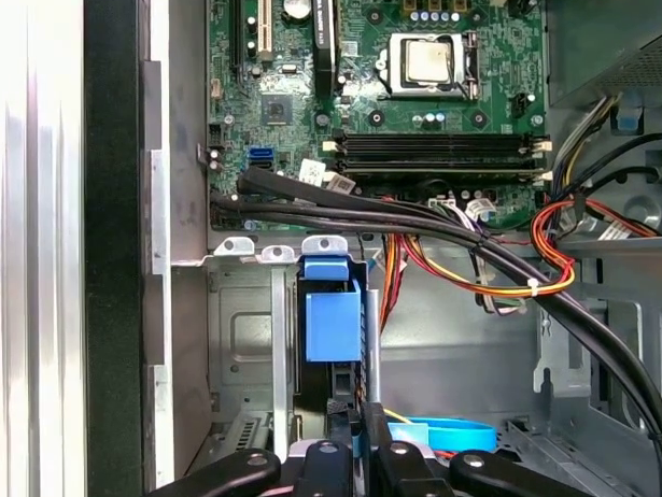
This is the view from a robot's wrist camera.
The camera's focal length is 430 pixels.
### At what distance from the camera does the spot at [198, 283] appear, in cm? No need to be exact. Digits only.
29

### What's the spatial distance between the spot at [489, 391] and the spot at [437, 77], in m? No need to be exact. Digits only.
0.23

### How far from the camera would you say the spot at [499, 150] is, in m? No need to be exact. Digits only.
0.30

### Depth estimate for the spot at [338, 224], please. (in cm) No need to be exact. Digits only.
23

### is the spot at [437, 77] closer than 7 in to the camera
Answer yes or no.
No.

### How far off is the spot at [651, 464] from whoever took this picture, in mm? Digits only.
220

